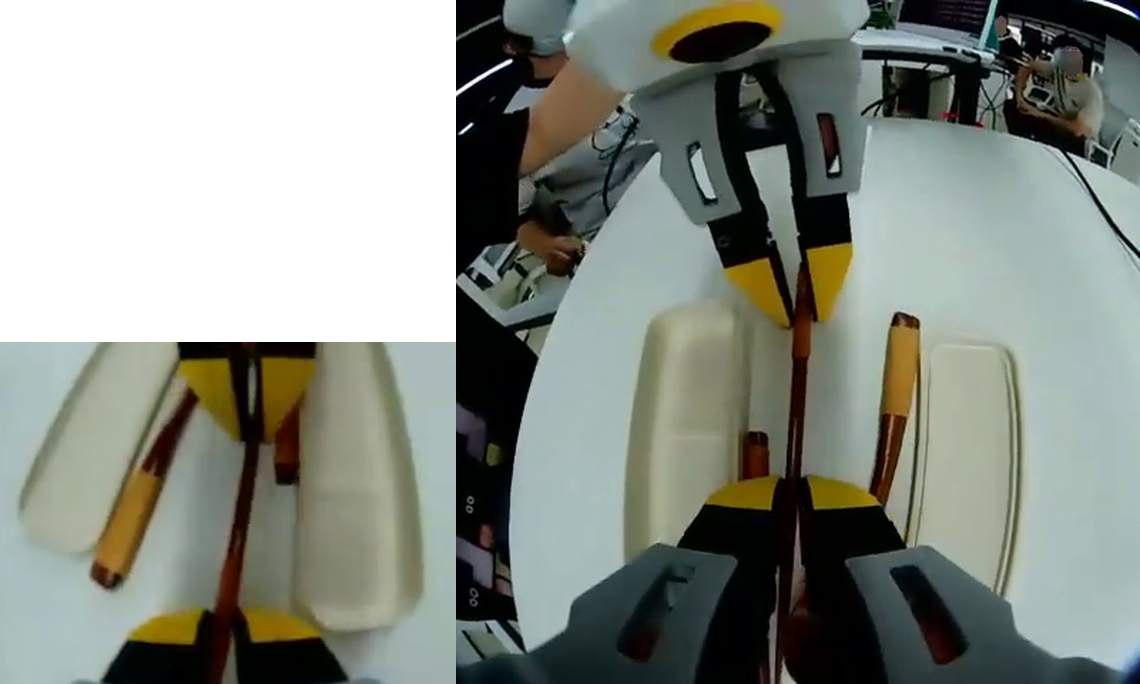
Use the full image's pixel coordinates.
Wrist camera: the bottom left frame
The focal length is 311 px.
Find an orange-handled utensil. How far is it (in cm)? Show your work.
Position in the image: (130, 510)
Opposite edges: (127, 480), (160, 493)
Size in pixels = √((160 − 127)² + (493 − 480)²) = 35 px
Actual size ≈ 1.6 cm
Distance from the camera = focal length × actual size ÷ size in pixels = 311 × 1.6 ÷ 35 = 14.2 cm
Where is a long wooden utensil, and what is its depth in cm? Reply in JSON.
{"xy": [236, 521], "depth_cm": 12.9}
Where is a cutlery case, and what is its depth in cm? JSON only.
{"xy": [91, 440], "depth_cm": 14.9}
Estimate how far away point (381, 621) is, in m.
0.114
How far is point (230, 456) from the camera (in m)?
0.144
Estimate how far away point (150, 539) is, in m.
0.131
